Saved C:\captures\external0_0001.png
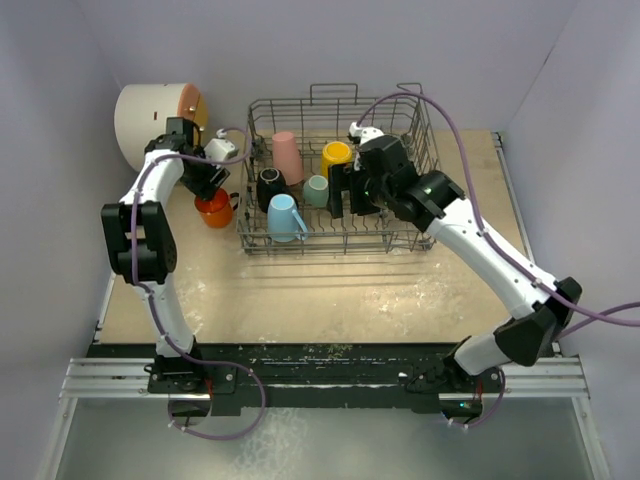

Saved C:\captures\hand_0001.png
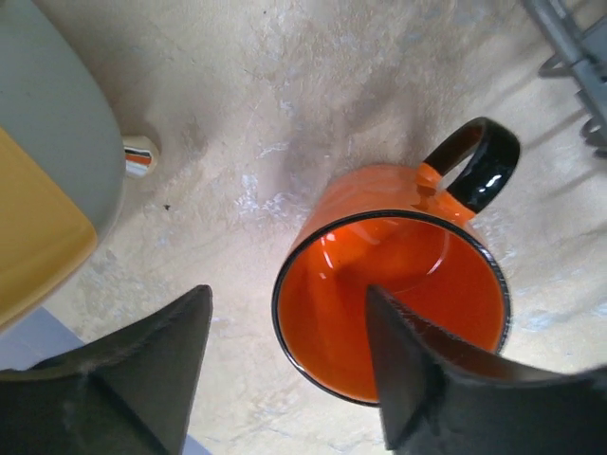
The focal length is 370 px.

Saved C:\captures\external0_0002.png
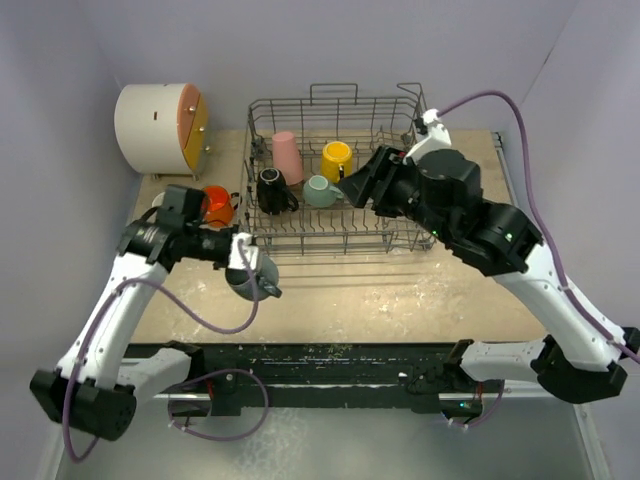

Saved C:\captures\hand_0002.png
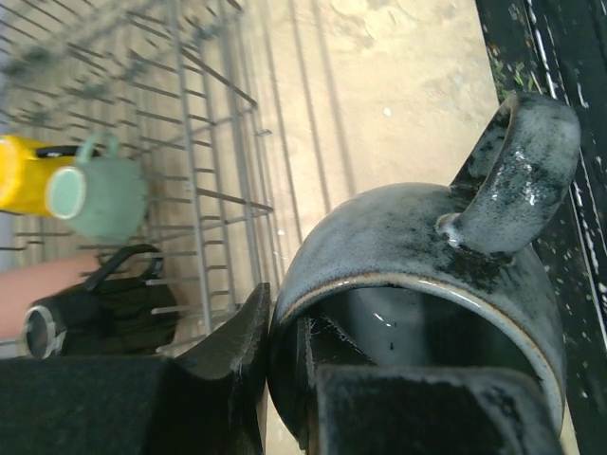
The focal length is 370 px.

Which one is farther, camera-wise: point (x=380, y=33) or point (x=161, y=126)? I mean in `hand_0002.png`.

point (x=161, y=126)

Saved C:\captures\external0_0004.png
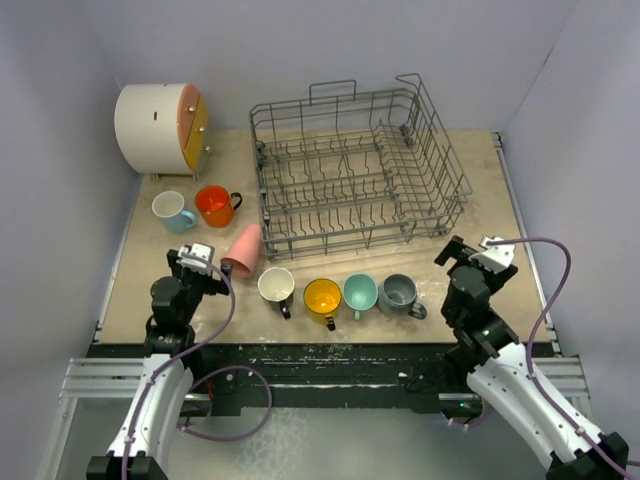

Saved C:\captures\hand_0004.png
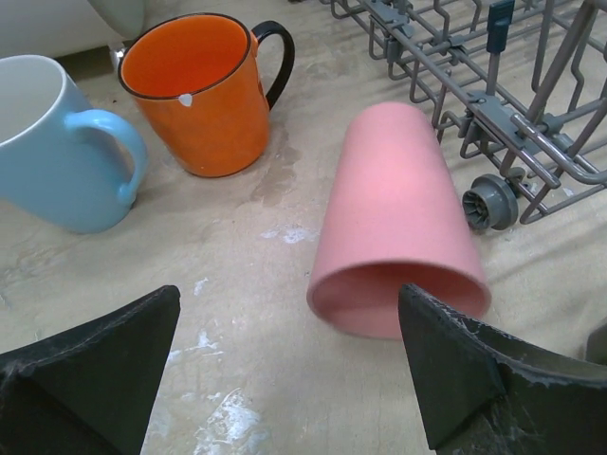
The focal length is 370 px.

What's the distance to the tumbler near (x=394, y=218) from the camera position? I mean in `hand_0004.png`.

17.0 cm

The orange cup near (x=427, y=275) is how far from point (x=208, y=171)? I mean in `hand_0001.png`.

14.1 cm

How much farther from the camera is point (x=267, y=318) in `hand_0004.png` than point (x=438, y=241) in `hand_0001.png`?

3.7 cm

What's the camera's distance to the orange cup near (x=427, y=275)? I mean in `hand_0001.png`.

20.4 cm

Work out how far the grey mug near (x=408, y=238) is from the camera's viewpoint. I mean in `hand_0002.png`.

9.6 cm

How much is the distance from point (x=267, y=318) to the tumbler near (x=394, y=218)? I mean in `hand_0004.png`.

11.0 cm

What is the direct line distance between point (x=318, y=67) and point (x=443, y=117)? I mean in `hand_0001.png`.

6.8 cm

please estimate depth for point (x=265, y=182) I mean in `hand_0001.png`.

21.7 cm

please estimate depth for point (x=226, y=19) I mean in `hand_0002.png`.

44.8 cm

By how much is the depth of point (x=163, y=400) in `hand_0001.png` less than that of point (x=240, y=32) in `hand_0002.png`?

34.3 cm

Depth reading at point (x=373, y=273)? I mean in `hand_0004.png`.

22.2 cm

